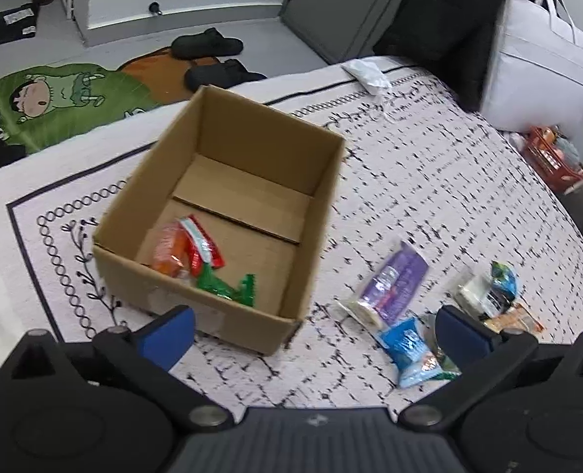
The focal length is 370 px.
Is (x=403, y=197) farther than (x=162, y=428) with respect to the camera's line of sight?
Yes

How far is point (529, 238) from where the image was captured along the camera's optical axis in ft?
1.614

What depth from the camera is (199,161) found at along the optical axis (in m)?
0.386

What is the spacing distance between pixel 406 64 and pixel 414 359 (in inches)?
22.31

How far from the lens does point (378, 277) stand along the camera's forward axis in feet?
1.135

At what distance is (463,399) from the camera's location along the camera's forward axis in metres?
0.063

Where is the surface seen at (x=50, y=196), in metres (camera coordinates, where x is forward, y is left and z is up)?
(0.304, 0.239, 0.037)

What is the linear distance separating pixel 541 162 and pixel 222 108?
2.027 ft

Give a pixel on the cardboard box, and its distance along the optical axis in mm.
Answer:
(222, 208), 362 mm

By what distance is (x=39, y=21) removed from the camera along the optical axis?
1003 mm

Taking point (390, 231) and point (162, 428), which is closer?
point (162, 428)

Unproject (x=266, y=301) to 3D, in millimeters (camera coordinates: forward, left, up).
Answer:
(324, 23, -58)

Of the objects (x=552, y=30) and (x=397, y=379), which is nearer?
(x=397, y=379)

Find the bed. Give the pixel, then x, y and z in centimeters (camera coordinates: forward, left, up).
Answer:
[444,149], at (53.0, -23.9, 13.6)

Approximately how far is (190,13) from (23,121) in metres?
0.758

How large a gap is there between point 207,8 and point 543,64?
3.964ft

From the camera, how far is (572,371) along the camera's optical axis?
0.205 feet

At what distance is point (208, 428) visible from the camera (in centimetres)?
6.0

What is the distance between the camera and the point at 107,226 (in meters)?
0.230
